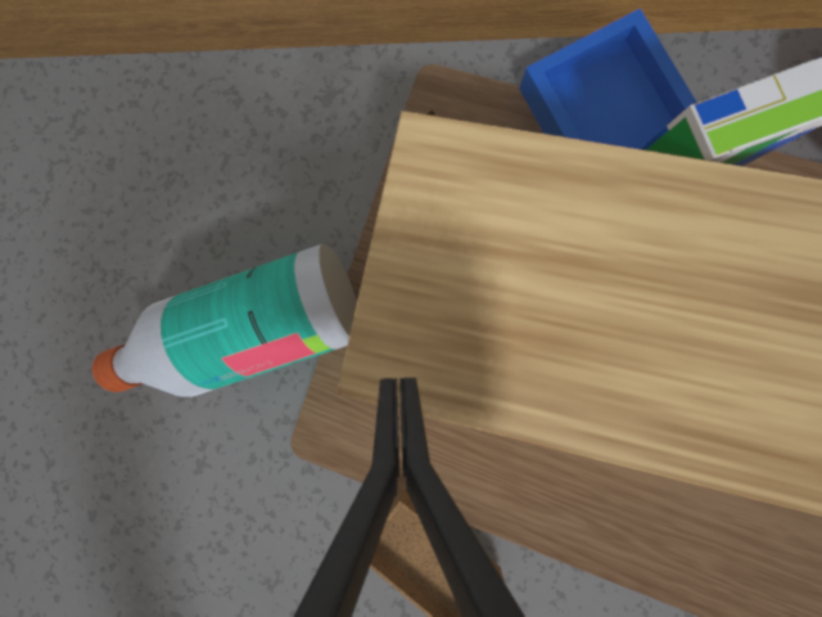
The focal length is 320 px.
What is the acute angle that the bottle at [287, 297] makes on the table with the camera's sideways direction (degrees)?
18

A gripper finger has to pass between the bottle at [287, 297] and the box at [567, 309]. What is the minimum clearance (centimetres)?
0.9

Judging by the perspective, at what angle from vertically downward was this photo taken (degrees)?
6

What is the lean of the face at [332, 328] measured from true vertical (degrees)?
48

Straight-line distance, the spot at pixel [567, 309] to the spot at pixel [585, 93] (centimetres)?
18.7

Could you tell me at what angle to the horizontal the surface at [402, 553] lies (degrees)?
0

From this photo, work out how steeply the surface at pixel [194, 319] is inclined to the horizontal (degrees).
12

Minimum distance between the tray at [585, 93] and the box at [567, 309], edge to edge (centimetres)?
1.9

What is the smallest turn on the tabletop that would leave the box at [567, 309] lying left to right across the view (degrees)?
13

